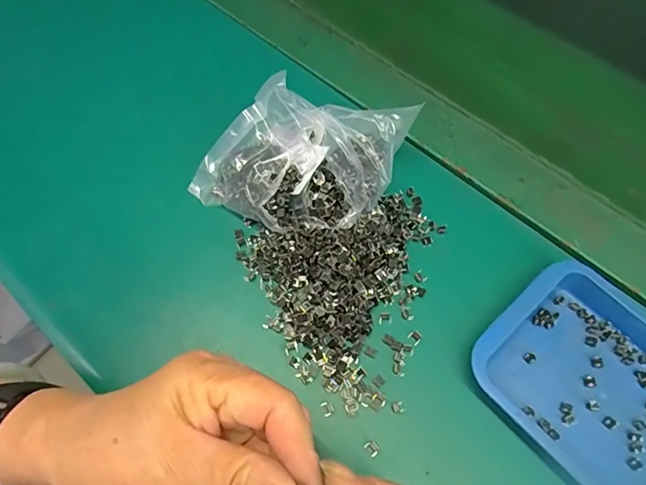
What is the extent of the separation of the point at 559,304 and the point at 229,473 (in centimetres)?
26.0

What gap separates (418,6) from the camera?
19.26 inches

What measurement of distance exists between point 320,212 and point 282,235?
0.033 metres

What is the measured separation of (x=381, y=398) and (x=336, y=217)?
0.132 m

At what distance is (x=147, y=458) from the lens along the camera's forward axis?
0.603ft

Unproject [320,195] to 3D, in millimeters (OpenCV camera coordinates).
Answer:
(-2, -35, 348)

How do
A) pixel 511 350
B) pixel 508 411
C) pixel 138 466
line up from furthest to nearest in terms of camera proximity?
pixel 511 350 > pixel 508 411 > pixel 138 466

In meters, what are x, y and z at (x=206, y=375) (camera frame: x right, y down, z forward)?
(-0.048, 0.055, 0.193)

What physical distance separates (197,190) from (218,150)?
37 mm

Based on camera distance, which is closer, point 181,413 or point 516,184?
point 181,413

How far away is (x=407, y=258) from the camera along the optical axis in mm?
348

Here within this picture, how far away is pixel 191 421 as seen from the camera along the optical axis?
18.8 centimetres

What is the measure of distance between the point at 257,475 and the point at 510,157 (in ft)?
1.043

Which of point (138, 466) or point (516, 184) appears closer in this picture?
point (138, 466)

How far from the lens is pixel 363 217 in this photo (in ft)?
1.144

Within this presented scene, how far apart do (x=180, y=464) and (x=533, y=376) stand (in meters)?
0.235

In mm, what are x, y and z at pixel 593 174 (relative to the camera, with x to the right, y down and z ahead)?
(225, -57, 391)

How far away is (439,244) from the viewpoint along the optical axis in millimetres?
359

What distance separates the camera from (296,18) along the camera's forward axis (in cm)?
47.9

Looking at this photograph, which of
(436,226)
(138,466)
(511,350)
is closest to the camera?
(138,466)

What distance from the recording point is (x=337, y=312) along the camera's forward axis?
320mm

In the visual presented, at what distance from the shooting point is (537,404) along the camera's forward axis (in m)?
0.304

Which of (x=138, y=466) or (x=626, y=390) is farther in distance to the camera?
(x=626, y=390)
